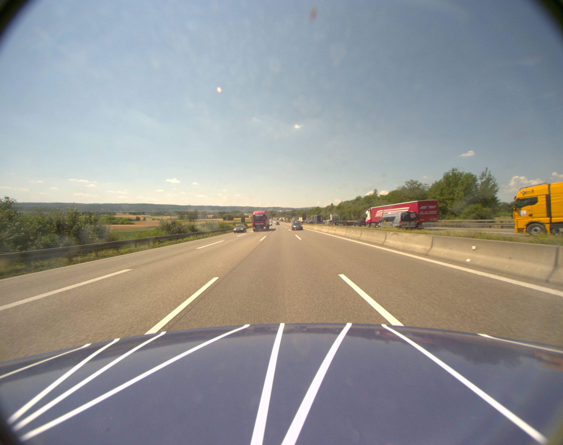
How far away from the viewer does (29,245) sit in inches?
413

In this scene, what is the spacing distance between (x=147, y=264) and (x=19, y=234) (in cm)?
769

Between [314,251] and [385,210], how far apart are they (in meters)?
28.6

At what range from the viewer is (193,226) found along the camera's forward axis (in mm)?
32731

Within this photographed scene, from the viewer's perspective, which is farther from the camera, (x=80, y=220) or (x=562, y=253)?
(x=80, y=220)

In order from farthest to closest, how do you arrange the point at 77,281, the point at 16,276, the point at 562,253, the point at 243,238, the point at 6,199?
the point at 243,238, the point at 6,199, the point at 16,276, the point at 77,281, the point at 562,253

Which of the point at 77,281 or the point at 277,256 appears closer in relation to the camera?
the point at 77,281

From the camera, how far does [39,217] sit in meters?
11.8

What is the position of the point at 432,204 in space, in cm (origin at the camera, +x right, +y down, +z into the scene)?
(1946, -261, 2560)

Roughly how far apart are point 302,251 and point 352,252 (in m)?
2.65

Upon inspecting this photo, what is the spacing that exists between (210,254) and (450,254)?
10.8 meters

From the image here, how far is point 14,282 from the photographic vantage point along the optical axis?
6617mm

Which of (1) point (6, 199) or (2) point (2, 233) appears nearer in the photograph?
(2) point (2, 233)

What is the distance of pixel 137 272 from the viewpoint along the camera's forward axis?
7.50 m

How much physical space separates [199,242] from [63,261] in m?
9.96

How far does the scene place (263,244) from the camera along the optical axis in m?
15.2

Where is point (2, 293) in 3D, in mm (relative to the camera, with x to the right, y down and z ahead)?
(-7766, 1905, 5480)

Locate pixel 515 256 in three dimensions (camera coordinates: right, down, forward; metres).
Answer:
(5.92, 0.81, 5.01)

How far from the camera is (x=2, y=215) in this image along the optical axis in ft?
32.4

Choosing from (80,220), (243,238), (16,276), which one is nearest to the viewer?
(16,276)

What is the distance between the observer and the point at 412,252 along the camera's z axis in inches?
344

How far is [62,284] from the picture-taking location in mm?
6224

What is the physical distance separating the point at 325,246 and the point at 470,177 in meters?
56.8
